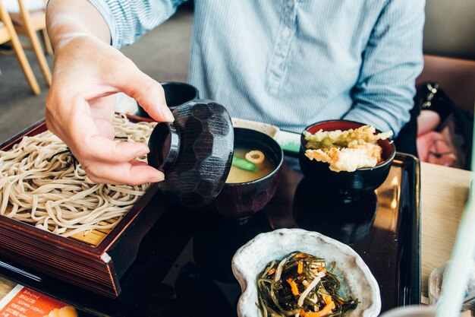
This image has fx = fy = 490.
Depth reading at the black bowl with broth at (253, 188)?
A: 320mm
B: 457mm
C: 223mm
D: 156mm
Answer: B
